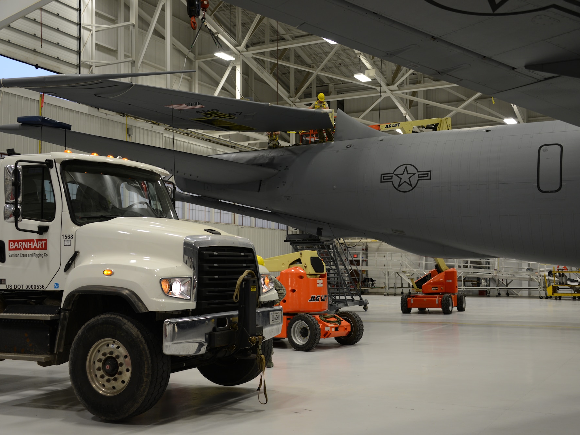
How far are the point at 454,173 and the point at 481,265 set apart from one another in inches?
851

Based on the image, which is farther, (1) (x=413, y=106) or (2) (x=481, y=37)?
(1) (x=413, y=106)

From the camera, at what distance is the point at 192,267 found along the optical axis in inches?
220

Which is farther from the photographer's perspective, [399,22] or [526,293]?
[526,293]

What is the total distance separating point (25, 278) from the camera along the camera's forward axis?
623cm

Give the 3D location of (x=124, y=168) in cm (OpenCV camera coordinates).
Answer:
(-210, -62, 674)

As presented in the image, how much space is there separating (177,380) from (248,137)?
3010 cm

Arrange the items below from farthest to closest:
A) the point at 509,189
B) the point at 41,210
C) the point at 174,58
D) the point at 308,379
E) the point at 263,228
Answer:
1. the point at 263,228
2. the point at 174,58
3. the point at 509,189
4. the point at 308,379
5. the point at 41,210

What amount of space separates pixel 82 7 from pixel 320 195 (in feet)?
57.9

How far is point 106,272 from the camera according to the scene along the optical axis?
5502 millimetres

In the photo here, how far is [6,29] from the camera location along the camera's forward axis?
63.4ft

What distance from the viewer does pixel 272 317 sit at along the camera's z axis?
6.38 metres

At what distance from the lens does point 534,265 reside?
32488 millimetres

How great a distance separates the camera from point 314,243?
15481 mm

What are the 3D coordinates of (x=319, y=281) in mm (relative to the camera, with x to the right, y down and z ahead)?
(659, 1419, 11825)

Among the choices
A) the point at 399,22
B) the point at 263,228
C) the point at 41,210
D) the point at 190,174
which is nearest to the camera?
the point at 399,22

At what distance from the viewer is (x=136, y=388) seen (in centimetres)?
529

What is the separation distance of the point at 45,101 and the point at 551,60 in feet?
66.1

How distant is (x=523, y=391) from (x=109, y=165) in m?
6.03

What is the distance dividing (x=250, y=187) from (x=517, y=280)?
2566 cm

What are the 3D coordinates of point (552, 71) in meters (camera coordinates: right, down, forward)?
(1.94, -1.08, 3.89)

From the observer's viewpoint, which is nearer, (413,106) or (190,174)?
(190,174)

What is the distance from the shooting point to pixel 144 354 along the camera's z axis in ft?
17.4
